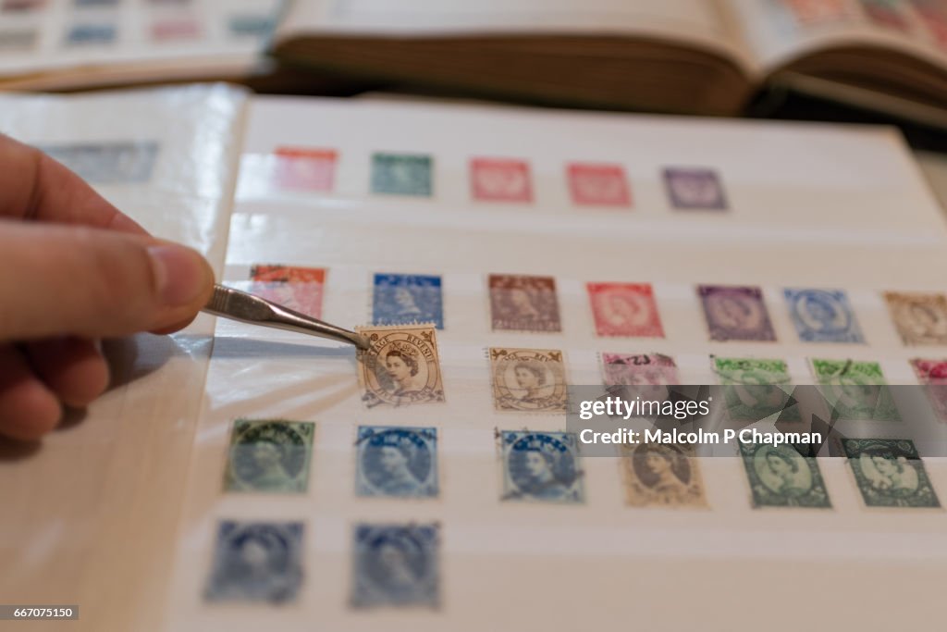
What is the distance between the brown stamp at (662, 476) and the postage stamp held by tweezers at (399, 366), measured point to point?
Around 7.2 centimetres
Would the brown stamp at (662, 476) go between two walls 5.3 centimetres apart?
Yes
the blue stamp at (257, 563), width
Around 1.9 centimetres
